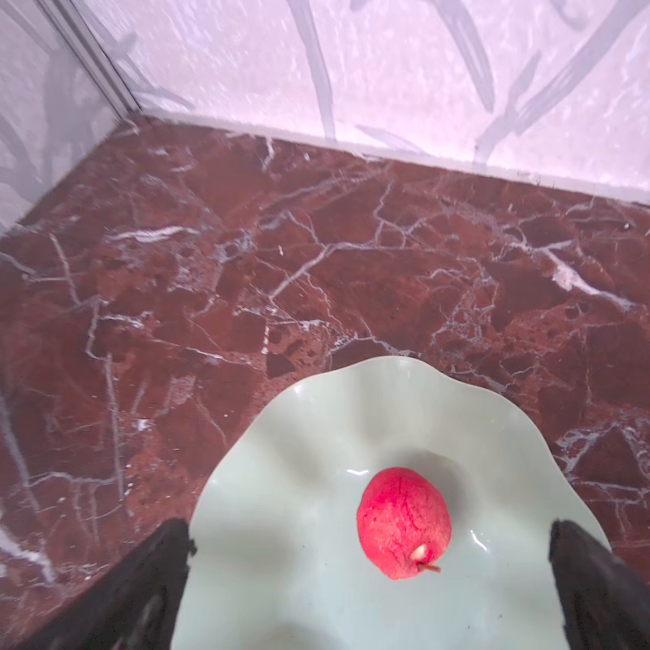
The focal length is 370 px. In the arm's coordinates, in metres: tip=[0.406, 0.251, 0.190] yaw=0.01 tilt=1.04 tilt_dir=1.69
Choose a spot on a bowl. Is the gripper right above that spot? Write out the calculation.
Bowl: at (286, 585)
Where the gripper would land: (403, 554)
Error right in the picture ≈ -0.080 m
Error up in the picture ≈ -0.014 m
Picture right, in the arm's axes = (cos(yaw), sin(yaw)) = (cos(0.01), sin(0.01)) = (1.000, 0.010)
Picture up, in the arm's axes = (-sin(yaw), cos(yaw)) = (-0.010, 1.000)
Move = error right * picture right + error up * picture up = -0.080 * (1.000, 0.010) + (-0.014) * (-0.010, 1.000) = (-0.080, -0.015) m
New position = tip + move = (0.406, 0.251) + (-0.080, -0.015) = (0.326, 0.236) m
Distance to move = sqrt((-0.080)^2 + (-0.015)^2) = 0.081 m
Lined up (within 0.02 m)? 0.081 >= 0.02, so no
